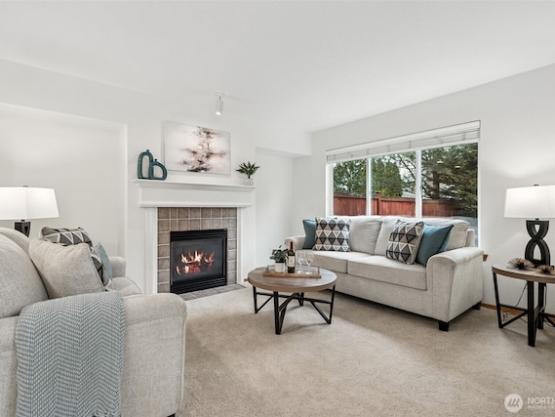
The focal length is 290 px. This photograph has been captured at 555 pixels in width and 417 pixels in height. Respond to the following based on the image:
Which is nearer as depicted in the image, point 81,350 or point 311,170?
point 81,350

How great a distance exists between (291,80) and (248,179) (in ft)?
5.32

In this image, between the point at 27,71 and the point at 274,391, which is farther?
the point at 27,71

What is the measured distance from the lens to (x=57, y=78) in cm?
300

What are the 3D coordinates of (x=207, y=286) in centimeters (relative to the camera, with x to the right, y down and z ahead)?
(-95, 105, 401)

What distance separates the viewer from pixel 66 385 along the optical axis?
111cm

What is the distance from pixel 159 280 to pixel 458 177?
12.7 ft

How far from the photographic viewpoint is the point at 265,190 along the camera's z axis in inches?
202

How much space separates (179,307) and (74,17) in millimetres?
2199

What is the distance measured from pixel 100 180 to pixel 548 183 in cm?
481

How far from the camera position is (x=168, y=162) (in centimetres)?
371

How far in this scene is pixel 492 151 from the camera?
10.4ft

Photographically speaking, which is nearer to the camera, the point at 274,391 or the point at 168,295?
the point at 168,295

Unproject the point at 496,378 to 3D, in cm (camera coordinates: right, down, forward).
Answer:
(139, 107, 184)

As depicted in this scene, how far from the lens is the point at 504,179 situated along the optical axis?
10.2 ft

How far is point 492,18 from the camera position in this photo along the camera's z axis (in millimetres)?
2078

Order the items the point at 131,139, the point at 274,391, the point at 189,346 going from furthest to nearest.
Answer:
the point at 131,139
the point at 189,346
the point at 274,391

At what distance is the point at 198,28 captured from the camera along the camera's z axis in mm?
2249

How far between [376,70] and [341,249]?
2136 mm

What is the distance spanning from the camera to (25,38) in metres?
2.40

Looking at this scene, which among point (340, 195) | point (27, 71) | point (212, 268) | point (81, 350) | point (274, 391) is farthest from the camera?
point (340, 195)

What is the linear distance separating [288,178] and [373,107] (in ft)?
6.76

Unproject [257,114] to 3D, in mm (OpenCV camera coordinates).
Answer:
(-295, -1365, 4297)
